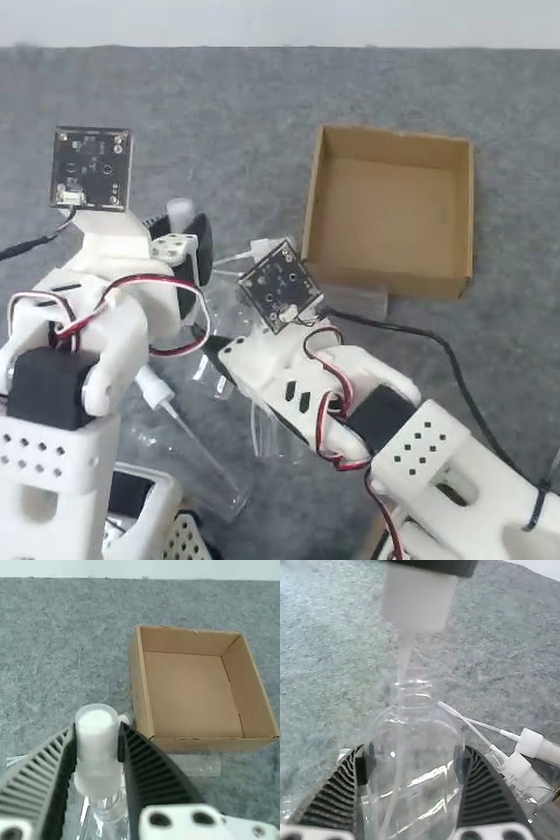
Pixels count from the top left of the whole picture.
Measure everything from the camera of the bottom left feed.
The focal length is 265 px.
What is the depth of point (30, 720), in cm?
37.8
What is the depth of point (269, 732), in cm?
34.4
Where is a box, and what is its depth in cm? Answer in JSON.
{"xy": [202, 744], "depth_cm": 34.1}
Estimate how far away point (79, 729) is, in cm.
12.6
